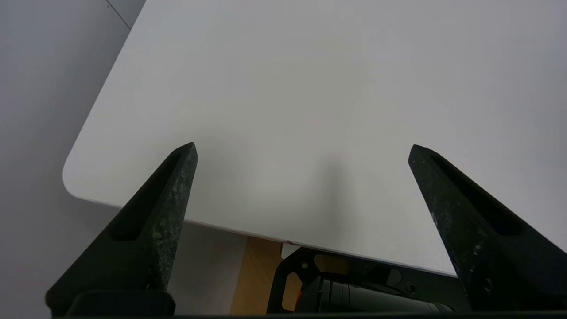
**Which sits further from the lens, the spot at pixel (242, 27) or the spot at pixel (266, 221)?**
the spot at pixel (242, 27)

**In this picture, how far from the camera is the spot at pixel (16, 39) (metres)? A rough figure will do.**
~0.23m

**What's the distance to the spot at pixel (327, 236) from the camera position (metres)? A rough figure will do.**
~0.18m

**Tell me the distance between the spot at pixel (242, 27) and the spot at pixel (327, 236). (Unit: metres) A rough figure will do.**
~0.20m

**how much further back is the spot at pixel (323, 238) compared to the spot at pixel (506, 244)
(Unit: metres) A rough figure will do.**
~0.11m

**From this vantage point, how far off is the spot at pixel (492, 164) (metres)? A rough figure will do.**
~0.19m

